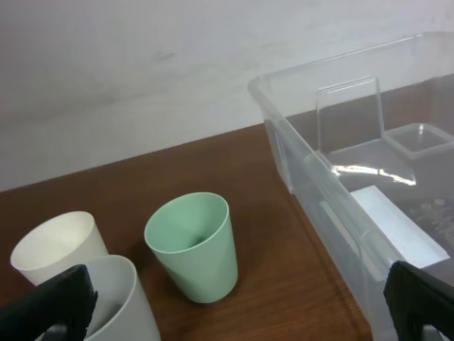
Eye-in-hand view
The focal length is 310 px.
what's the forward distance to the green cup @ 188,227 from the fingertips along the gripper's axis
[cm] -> 18.7 centimetres
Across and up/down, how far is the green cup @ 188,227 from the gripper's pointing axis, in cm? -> left by 5.5 centimetres; down by 11.8 centimetres
